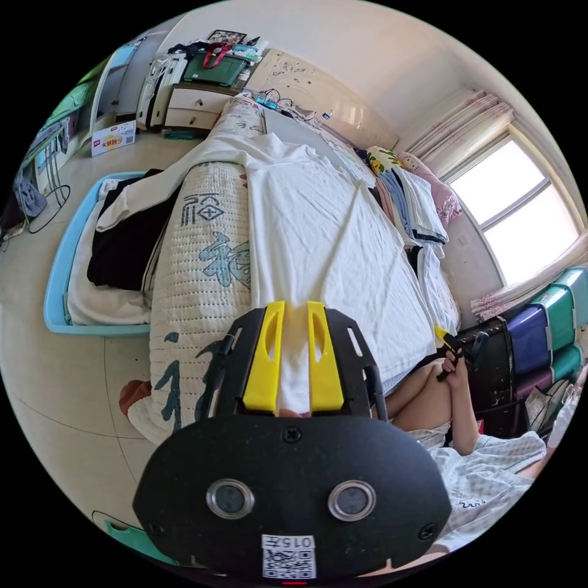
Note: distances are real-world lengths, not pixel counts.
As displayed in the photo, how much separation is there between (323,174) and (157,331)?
0.511 m

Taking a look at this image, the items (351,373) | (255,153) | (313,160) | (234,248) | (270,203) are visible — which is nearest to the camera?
(351,373)

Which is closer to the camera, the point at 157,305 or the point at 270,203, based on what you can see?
the point at 157,305

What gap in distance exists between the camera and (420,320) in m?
0.352

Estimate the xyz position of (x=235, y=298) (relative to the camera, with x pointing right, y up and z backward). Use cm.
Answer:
(-5.8, 0.1, -15.7)

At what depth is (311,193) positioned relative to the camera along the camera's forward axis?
12.08 inches

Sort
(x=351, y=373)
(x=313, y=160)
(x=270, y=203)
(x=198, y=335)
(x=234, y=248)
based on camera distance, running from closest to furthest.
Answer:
(x=351, y=373)
(x=198, y=335)
(x=234, y=248)
(x=270, y=203)
(x=313, y=160)

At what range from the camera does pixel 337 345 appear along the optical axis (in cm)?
8.5

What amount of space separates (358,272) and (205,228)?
226mm

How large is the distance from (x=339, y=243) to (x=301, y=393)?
22.5 centimetres

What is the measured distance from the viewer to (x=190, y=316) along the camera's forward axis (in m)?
0.136

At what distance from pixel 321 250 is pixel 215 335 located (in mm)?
178

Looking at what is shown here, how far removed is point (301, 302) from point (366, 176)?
1.092 metres

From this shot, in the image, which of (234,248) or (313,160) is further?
(313,160)

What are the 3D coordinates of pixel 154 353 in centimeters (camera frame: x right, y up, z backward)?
(-13.8, -5.2, -12.8)

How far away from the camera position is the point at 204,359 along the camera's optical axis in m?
0.124

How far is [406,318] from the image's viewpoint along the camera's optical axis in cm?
30.4

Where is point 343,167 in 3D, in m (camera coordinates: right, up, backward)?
(0.209, 0.581, -0.609)

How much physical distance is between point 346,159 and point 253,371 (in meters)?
1.213

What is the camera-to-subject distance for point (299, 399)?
138mm

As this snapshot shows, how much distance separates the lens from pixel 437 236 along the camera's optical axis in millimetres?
525

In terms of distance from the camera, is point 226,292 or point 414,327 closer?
point 226,292

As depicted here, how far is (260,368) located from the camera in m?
0.074
